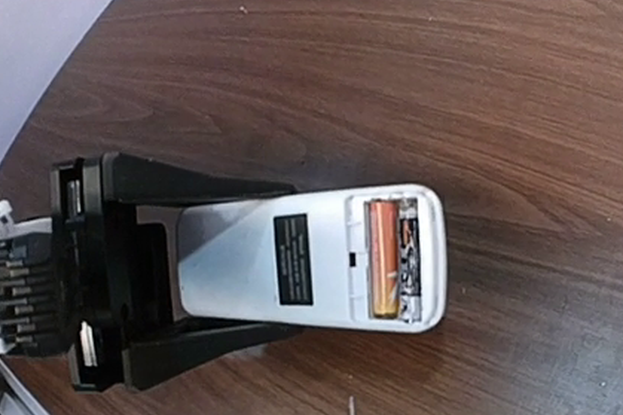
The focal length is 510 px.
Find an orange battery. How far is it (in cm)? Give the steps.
Position in the image: (384, 211)
Edge pixels: (383, 201), (385, 317)
Span in the image = √((385 - 383)² + (317 - 201)²) = 116 px
Physical span ≈ 4.4 cm
Depth = focal length × physical span / span in the image = 510 × 4.4 / 116 = 19.3 cm
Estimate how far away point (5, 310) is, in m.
0.117
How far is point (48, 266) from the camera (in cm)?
12.3
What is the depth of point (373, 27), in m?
0.370
